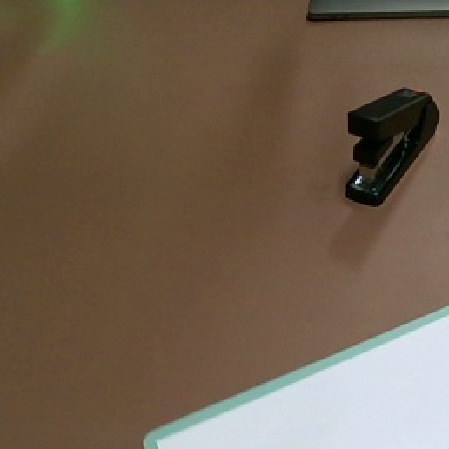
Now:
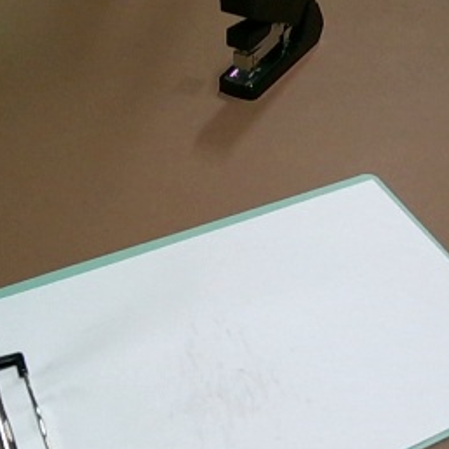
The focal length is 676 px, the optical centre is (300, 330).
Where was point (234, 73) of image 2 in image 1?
[358, 181]
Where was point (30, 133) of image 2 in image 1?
[180, 254]
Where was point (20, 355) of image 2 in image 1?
out of view
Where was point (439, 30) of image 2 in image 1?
out of view
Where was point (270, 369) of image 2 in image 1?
out of view
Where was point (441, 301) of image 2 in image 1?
out of view
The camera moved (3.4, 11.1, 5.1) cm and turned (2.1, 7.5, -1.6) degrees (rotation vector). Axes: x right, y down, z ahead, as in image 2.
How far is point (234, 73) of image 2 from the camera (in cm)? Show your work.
In image 1: (358, 181)
Lens distortion: small
With the camera's turn undone = (358, 181) rotated by (-2.1, -7.5, 1.6) degrees = (273, 208)
Disparity in y = 208 − 73 = 135 px
Pixels from centre = 208 − 330 = -122 px
Depth = (focal length × move down − pixels from centre × move ahead) ÷ disparity = (676 × 11.1 − (-122) × 5.1) ÷ 135 = (7503.6 − (-622.2)) ÷ 135 = 8125.8 ÷ 135 = 60.2 cm
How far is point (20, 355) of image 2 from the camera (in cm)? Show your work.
In image 1: out of view, so can't triangulate
Depth by eye ≈ 39.4 cm
